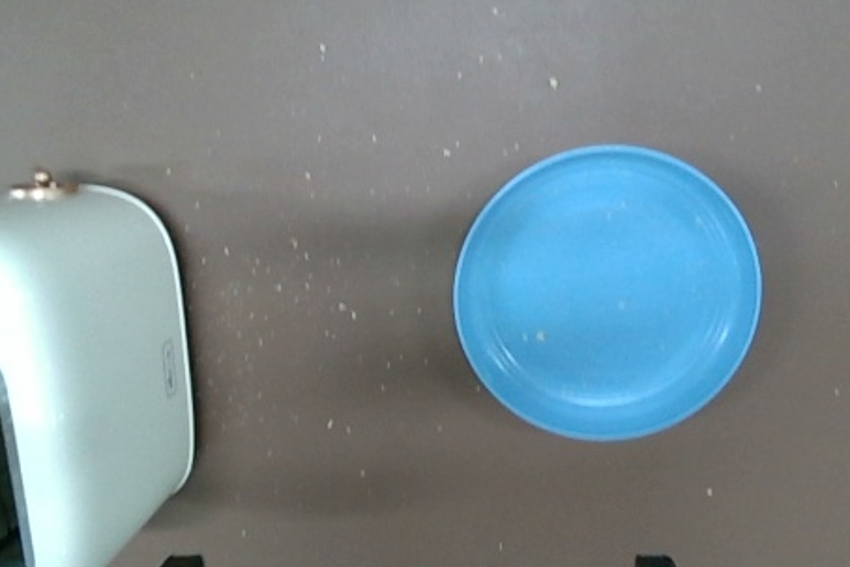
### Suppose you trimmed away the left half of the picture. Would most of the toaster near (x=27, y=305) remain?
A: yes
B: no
B

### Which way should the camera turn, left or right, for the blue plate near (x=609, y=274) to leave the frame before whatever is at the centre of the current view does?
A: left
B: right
A

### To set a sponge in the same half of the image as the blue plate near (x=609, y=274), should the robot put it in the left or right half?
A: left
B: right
B

